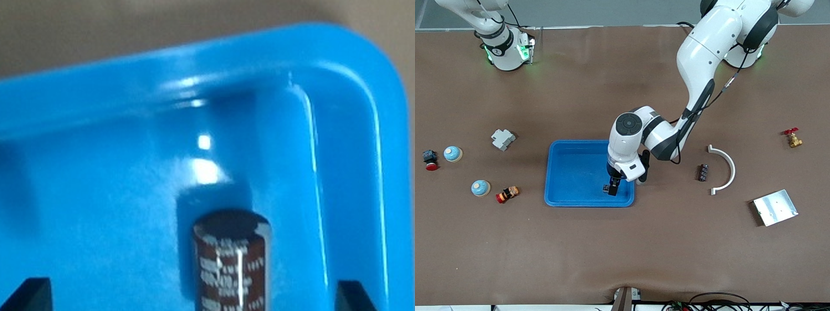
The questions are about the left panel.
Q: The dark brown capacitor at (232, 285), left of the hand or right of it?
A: right
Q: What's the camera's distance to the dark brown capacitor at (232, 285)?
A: roughly 16.9 centimeters
